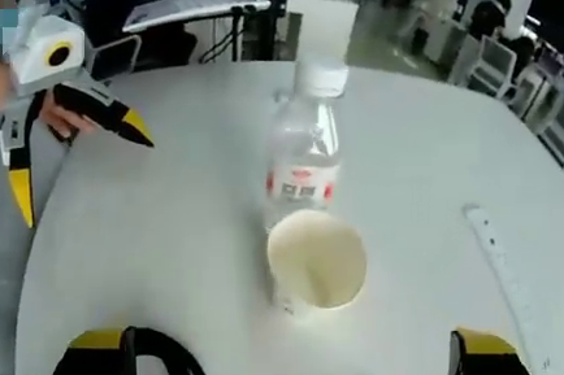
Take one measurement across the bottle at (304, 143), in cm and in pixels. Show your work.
Actual size ≈ 4.6 cm
Endpoints: (272, 140), (338, 147)
Size in pixels = √((338 − 272)² + (147 − 140)²) = 66 px
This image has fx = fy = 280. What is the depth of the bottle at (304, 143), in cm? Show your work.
Distance from the camera = focal length × actual size ÷ size in pixels = 280 × 4.6 ÷ 66 = 19.5 cm
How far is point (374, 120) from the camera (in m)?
0.45
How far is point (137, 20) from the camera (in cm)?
34.5
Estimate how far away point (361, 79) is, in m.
0.55
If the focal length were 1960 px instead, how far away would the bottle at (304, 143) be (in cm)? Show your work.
Distance from the camera = focal length × actual size ÷ size in pixels = 1960 × 4.6 ÷ 66 = 136.6 cm
